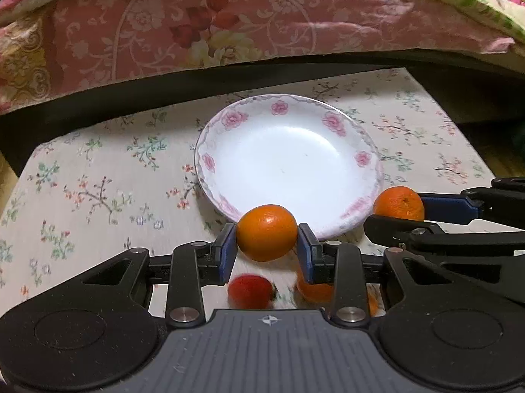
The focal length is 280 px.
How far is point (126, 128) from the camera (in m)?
0.307
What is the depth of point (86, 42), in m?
0.251
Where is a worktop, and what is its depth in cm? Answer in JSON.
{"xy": [81, 182], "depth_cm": 25.2}
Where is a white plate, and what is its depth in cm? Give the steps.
Location: (289, 167)
Edges: (196, 144), (382, 182)
Size in pixels = sqrt((382 - 196)^2 + (182 - 144)^2) = 190 px
Physical size ≈ 18.0 cm
Depth = focal length * physical size / size in pixels = 280 * 18.0 / 190 = 26.5 cm
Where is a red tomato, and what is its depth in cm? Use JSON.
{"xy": [250, 291], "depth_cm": 18.9}
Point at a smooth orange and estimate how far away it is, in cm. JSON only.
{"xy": [267, 231], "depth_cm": 13.5}
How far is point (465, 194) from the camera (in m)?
0.144
